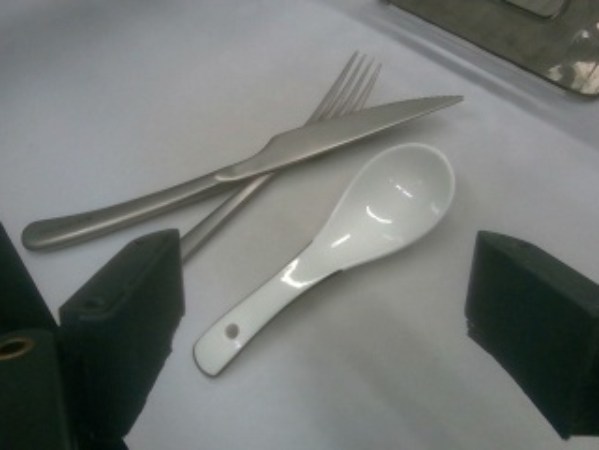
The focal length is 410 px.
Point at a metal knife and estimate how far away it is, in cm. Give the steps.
Position in the image: (317, 137)
Edges: (25, 244), (440, 96)
Span in the image = sqrt((440 - 25)^2 + (244 - 96)^2) = 441 px
Actual span: about 22.0 cm
Distance from the camera = focal length * actual span / span in the image = 410 * 22.0 / 441 = 20.5 cm
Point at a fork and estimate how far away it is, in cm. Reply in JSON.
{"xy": [345, 98], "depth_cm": 23.0}
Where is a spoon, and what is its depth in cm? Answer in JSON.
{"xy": [394, 201], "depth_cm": 17.8}
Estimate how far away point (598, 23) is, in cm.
17.9
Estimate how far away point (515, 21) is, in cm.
20.7
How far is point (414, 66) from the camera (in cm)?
23.7
